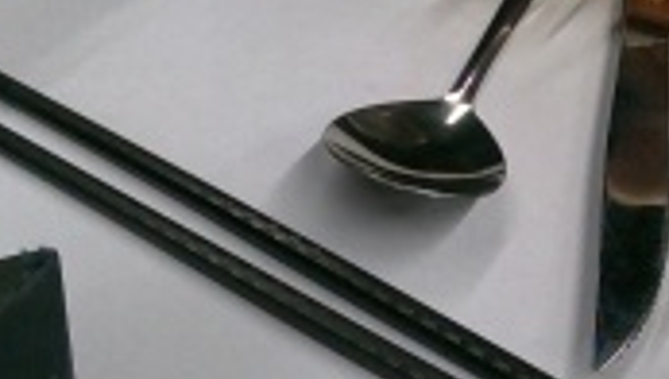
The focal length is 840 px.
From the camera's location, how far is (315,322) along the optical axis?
151mm

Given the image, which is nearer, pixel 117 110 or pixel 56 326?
pixel 56 326

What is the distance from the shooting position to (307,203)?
0.563 feet

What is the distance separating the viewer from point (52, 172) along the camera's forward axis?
16.9cm

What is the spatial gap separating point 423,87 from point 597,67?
0.156 feet

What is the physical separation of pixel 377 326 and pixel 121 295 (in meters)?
0.046

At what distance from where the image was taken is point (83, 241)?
0.526 feet

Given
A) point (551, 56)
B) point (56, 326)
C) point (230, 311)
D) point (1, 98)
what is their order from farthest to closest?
point (551, 56) > point (1, 98) > point (230, 311) > point (56, 326)

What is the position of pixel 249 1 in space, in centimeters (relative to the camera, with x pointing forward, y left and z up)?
(21.2, 2.1, 4.6)

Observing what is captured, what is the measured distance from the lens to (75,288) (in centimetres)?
15.4

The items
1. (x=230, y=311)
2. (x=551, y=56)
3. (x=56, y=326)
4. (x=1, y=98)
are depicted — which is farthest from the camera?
(x=551, y=56)

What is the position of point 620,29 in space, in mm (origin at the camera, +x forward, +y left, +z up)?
(221, -77, 43)

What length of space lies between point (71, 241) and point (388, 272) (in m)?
0.059

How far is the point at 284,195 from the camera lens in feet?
0.565

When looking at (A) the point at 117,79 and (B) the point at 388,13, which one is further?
(B) the point at 388,13

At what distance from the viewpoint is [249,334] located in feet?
0.494

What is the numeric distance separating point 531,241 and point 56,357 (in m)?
0.111

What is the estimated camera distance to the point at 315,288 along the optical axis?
15.9 cm

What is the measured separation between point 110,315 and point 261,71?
2.76 inches

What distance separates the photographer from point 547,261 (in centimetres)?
16.7

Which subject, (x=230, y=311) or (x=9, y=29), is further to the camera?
(x=9, y=29)

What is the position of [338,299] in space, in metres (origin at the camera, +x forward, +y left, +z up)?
(0.157, -0.001, -0.021)
